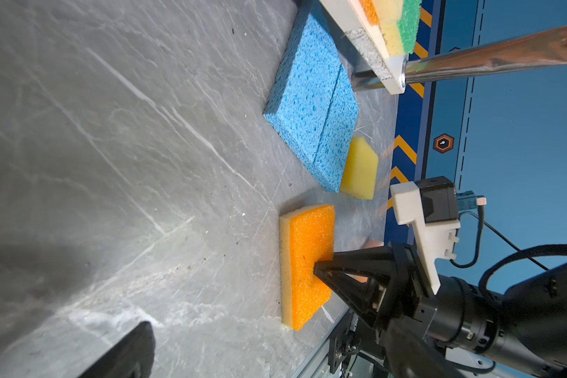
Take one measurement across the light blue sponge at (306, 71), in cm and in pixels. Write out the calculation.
Physical span ≈ 12.4 cm
Edge pixels: (287, 144), (323, 13)
Apparent span = √((323 − 287)² + (144 − 13)²) = 136 px
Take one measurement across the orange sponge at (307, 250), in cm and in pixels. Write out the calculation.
Physical span ≈ 11.8 cm
Edge pixels: (307, 207), (307, 321)
Apparent span = 321 − 207 = 114 px
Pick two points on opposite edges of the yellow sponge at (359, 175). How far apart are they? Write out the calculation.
Physical span ≈ 7.6 cm
Edge pixels: (355, 197), (367, 144)
Apparent span = √((367 − 355)² + (197 − 144)²) = 54 px
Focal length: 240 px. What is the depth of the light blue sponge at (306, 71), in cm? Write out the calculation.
Distance from the camera = focal length × physical span / apparent span = 240 × 12.4 / 136 = 21.9 cm
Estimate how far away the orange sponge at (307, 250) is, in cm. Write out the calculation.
Distance from the camera = focal length × physical span / apparent span = 240 × 11.8 / 114 = 24.8 cm
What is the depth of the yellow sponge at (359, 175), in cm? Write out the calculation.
Distance from the camera = focal length × physical span / apparent span = 240 × 7.6 / 54 = 33.8 cm
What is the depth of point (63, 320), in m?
0.103
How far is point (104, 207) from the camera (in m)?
0.111
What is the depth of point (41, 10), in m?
0.087
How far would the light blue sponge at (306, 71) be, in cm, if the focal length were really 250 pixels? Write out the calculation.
Distance from the camera = focal length × physical span / apparent span = 250 × 12.4 / 136 = 22.8 cm
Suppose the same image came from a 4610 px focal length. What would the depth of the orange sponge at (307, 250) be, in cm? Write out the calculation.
Distance from the camera = focal length × physical span / apparent span = 4610 × 11.8 / 114 = 477.2 cm
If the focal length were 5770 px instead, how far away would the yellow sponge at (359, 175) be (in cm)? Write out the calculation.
Distance from the camera = focal length × physical span / apparent span = 5770 × 7.6 / 54 = 812.1 cm
